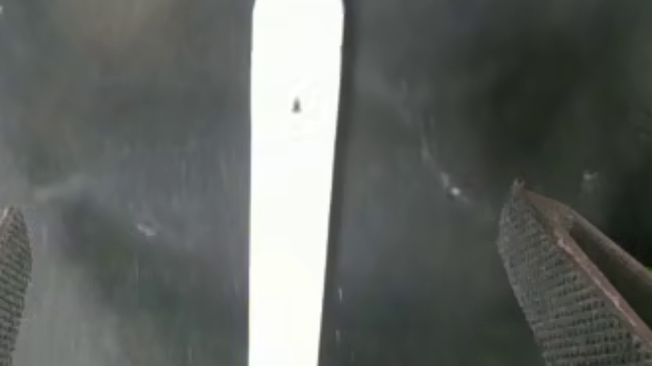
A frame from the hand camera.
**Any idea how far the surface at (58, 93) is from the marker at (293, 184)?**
5.1 centimetres.

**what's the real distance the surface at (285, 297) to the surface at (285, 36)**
5.6 centimetres.

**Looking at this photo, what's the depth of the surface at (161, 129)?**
12.8 centimetres.

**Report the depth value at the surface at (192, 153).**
13.1 centimetres.

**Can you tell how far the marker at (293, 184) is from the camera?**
13.2 centimetres.

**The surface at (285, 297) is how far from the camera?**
14.2 centimetres.

